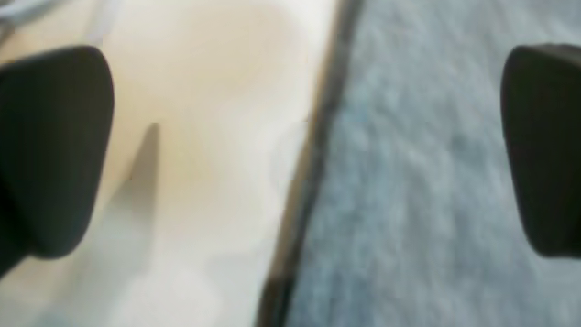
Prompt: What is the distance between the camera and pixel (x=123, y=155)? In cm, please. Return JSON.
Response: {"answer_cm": 15.9}

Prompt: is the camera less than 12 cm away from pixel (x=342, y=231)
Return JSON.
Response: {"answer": false}

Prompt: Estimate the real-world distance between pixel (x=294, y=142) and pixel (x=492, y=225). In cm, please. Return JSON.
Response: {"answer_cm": 7.2}

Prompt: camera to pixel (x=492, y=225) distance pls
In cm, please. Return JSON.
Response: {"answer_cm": 16.7}

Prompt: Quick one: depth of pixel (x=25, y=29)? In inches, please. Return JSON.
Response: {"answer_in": 6.2}

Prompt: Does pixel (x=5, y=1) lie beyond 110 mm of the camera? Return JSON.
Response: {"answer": true}

